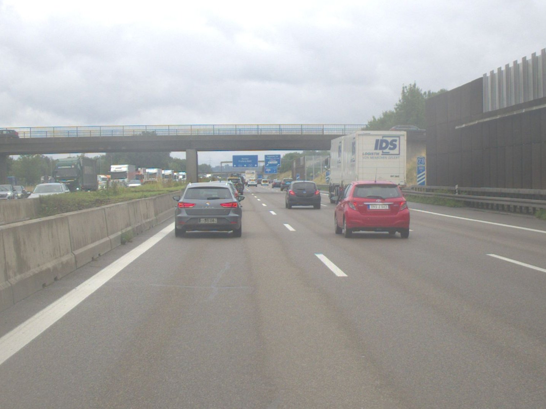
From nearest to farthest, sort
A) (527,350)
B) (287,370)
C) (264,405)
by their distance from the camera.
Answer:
(264,405), (287,370), (527,350)

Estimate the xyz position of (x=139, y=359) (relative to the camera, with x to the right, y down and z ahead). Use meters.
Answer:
(-1.12, 1.30, 11.00)

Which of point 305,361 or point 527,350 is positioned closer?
point 305,361

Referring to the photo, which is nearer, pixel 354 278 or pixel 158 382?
pixel 158 382

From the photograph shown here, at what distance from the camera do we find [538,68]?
63255 millimetres

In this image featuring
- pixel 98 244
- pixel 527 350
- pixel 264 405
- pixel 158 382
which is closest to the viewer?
pixel 264 405

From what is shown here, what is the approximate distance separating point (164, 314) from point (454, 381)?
540cm

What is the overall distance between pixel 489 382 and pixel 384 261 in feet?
46.7

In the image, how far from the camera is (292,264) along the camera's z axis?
2300 centimetres

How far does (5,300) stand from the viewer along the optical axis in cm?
1432

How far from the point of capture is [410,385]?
31.7ft

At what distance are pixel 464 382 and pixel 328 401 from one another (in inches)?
52.7

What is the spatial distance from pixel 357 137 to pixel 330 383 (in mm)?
65133

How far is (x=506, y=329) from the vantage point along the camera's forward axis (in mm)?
13447

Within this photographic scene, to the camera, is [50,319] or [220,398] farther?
[50,319]

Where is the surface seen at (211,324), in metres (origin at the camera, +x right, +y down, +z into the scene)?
(-0.65, 1.25, 13.75)

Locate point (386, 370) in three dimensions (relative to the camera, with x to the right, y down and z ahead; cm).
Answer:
(90, 131, 1048)

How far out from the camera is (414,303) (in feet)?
52.4

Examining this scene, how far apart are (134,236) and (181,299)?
13.7 m

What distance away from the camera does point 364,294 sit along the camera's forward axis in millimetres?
17266

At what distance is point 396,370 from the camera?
10.4 meters

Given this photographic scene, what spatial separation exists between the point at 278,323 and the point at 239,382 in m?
4.13

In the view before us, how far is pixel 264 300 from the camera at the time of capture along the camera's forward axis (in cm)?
1638
